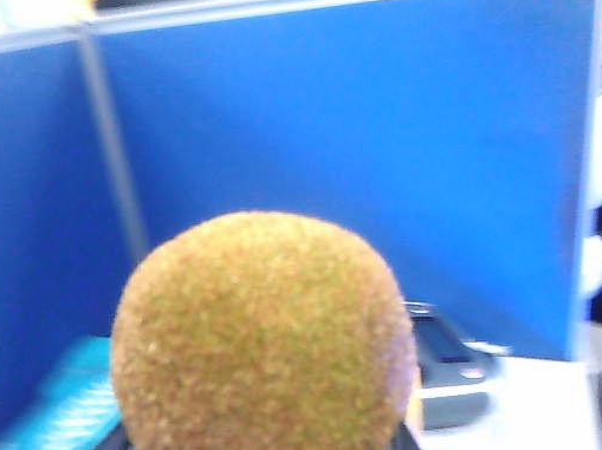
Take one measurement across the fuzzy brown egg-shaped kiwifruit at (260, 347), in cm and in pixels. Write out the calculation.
Actual size: about 4.8 cm
Opposite edges: (112, 347), (414, 347)
Size in pixels = 414 - 112 = 302 px
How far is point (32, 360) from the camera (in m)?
0.615
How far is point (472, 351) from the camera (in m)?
0.585
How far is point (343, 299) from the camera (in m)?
0.080
